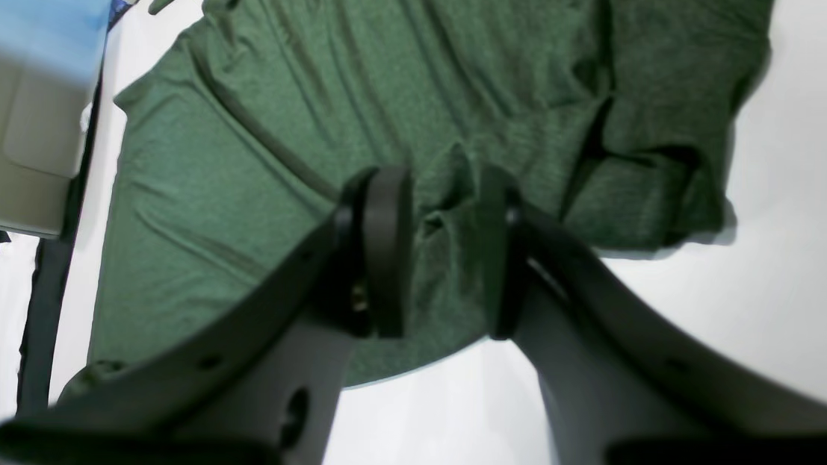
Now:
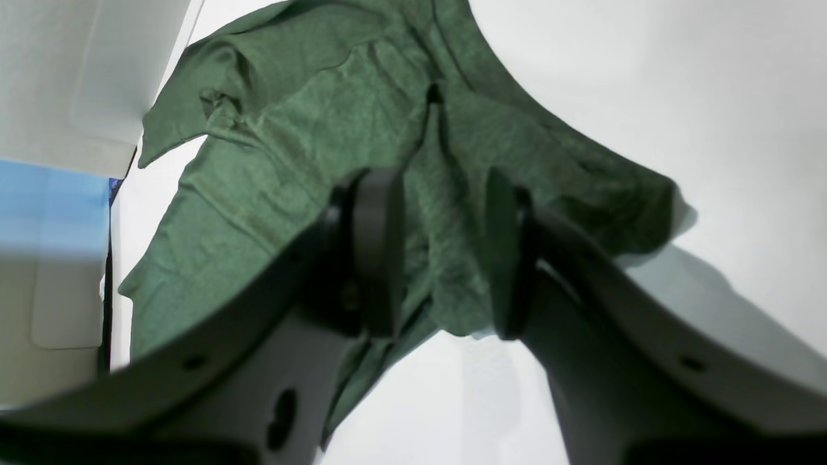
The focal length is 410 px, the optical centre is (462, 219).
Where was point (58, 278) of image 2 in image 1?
[40, 93]
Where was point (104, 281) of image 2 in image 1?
[89, 110]
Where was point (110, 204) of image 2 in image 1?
[108, 28]
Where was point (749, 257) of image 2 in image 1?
out of view
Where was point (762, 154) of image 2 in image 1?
out of view
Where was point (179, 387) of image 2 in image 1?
on the gripper
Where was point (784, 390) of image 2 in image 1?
on the gripper
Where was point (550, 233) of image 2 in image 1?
on the gripper
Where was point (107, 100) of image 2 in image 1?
out of view
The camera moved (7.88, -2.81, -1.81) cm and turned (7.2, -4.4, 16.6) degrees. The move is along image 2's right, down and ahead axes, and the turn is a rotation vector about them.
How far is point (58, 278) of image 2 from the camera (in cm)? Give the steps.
Same point in image 1: (40, 93)
Lens distortion: small
With the camera's turn undone = (40, 93) rotated by (-7.2, 4.4, -16.6) degrees = (95, 263)
Disparity in x = 95 - 58 = 37 px
Pixels from centre = 95 - 462 = -367 px
Depth = (focal length * move right - pixels from centre * move ahead) / disparity = (410 * 7.88 - (-367) * (-1.81)) / 37 = (3230.8 - 664.27) / 37 = 2566.53 / 37 = 69.4 cm
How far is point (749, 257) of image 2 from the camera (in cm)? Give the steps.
Same point in image 1: out of view, so can't triangulate
Estimated depth ≈ 12.0 cm
